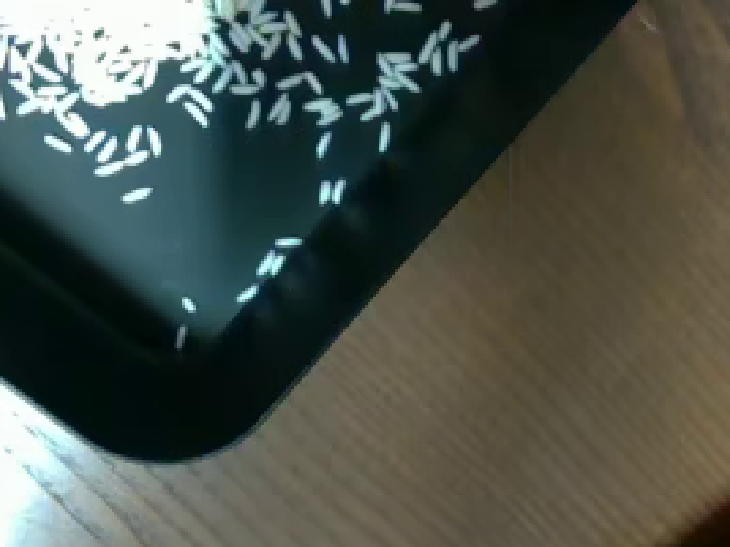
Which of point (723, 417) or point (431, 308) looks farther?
point (723, 417)

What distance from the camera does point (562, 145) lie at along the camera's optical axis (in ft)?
0.725

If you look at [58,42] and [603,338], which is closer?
[58,42]

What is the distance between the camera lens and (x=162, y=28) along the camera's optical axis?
194 mm

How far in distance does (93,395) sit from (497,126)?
10.4 centimetres

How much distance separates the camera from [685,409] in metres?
0.244

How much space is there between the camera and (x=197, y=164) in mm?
202

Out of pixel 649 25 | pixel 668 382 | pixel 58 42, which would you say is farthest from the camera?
pixel 668 382

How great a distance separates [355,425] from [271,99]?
0.280ft

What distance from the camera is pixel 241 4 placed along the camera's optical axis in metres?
0.196

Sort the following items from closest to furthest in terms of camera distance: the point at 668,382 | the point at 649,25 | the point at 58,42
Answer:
the point at 58,42 → the point at 649,25 → the point at 668,382

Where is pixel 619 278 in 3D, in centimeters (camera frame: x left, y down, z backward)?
(-6.6, 0.1, -23.2)

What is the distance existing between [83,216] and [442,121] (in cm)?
8.5

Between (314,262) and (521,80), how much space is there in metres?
0.062

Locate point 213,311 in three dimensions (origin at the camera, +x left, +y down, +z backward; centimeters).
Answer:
(3.6, 0.9, -21.1)

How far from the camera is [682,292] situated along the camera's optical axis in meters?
0.236

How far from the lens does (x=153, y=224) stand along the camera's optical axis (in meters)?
0.204

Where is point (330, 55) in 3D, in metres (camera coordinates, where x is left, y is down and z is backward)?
(0.008, -0.049, -0.202)

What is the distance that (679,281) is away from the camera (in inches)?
9.26

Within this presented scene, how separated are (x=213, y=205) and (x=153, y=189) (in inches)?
0.56

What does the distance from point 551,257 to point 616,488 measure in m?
0.070

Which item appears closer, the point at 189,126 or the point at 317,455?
the point at 189,126

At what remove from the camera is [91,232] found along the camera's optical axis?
0.202 meters
